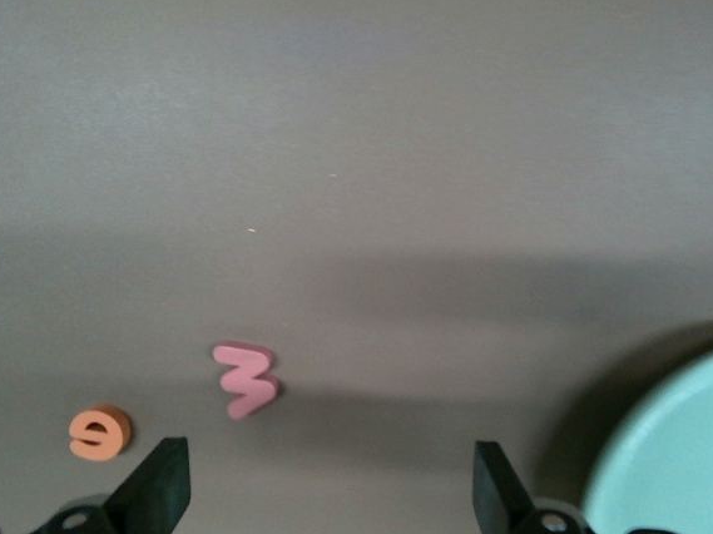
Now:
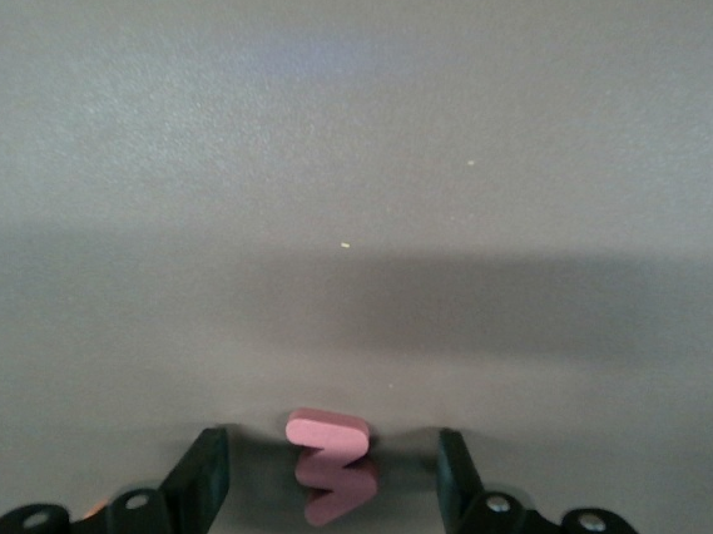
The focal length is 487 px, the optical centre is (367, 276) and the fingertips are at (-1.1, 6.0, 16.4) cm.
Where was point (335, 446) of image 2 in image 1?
[247, 364]
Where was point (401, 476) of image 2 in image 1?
[294, 385]
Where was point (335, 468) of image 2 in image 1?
[247, 379]
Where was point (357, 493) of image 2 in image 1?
[262, 395]
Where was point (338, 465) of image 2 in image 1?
[250, 377]
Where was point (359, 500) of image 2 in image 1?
[263, 400]
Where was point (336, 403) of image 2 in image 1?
[248, 336]
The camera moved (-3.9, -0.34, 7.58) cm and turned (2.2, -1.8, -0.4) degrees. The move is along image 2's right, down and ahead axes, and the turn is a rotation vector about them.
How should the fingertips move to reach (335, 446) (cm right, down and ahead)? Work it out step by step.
In image 1: (247, 364)
Lens distortion: small
Corrected for the turn = (247, 364) rotated by (-2.2, 1.8, 0.4) degrees = (262, 382)
Parallax in x = 262 - 335 = -73 px
Pixels from centre = 262 - 367 = -105 px
Depth = (focal length × move right - pixels from centre × move ahead) / parallax = (487 × (-3.9) - (-105) × 7.58) / (-73) = (-1899.3 - (-795.9)) / (-73) = -1103.4 / (-73) = 15.1 cm
Right of the camera = (x - centre x) × depth / focal length = (335 - 367) × 15.1 / 487 = -1.0 cm
Down from the camera = (y - centre y) × depth / focal length = (446 - 276) × 15.1 / 487 = 5.3 cm
Offset = (right, down, depth) - fingertips = (-1.0, 5.3, 15.1) - (-1.1, 6.0, 16.4) = (0.1, -0.7, -1.3) cm
Would the fingertips close on that exact spot? yes
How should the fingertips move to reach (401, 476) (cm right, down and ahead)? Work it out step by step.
In image 1: (294, 385)
Lens distortion: small
Corrected for the turn = (294, 385) rotated by (-2.2, 1.8, 0.4) degrees = (308, 404)
Parallax in x = 308 - 401 = -93 px
Pixels from centre = 308 - 367 = -59 px
Depth = (focal length × move right - pixels from centre × move ahead) / parallax = (487 × (-3.9) - (-59) × 7.58) / (-93) = (-1899.3 - (-447.22)) / (-93) = -1452.08 / (-93) = 15.6 cm
Right of the camera = (x - centre x) × depth / focal length = (401 - 367) × 15.6 / 487 = 1.1 cm
Down from the camera = (y - centre y) × depth / focal length = (476 - 276) × 15.6 / 487 = 6.4 cm
Offset = (right, down, depth) - fingertips = (1.1, 6.4, 15.6) - (-1.1, 6.0, 16.4) = (2.2, 0.4, -0.8) cm
Would the fingertips close on that exact spot? maybe
